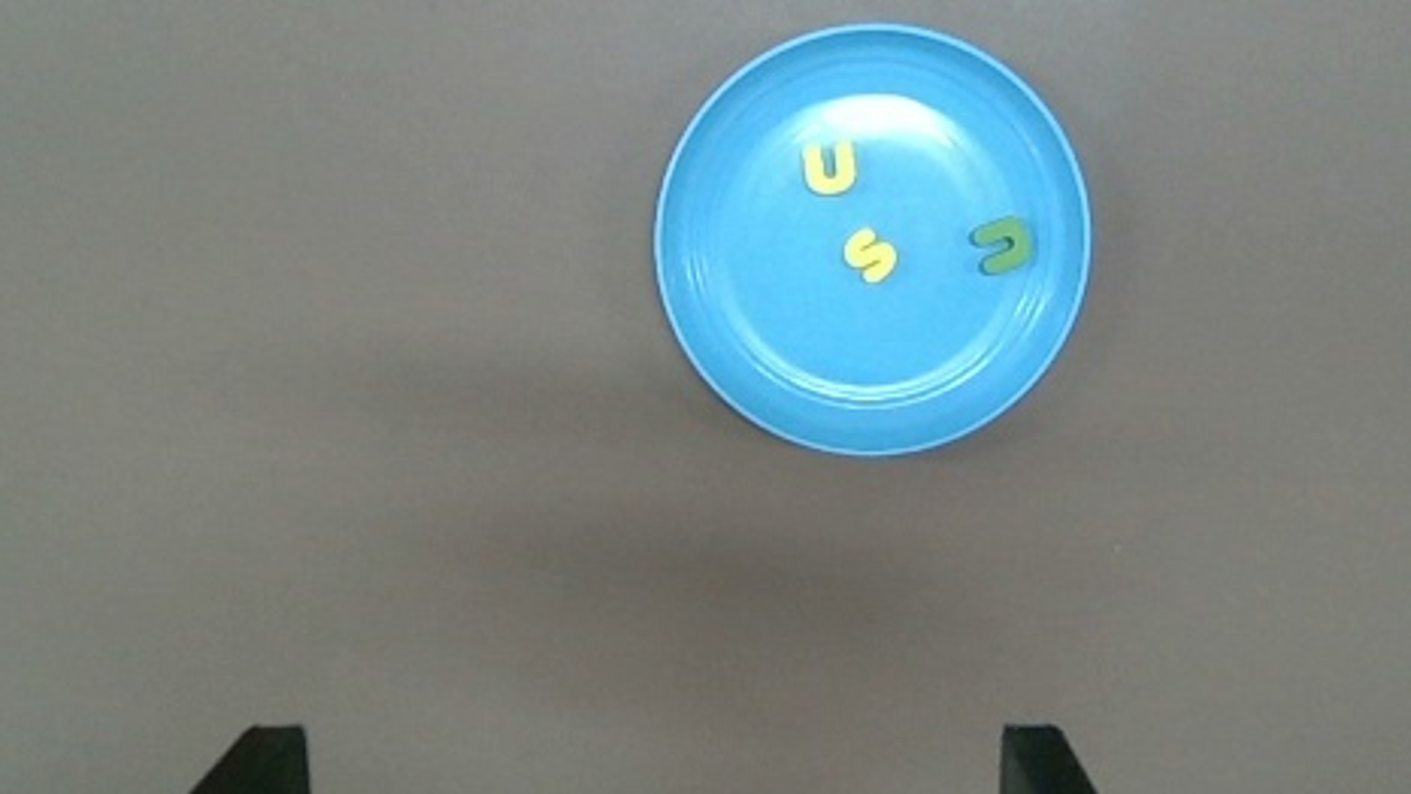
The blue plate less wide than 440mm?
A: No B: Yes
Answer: B
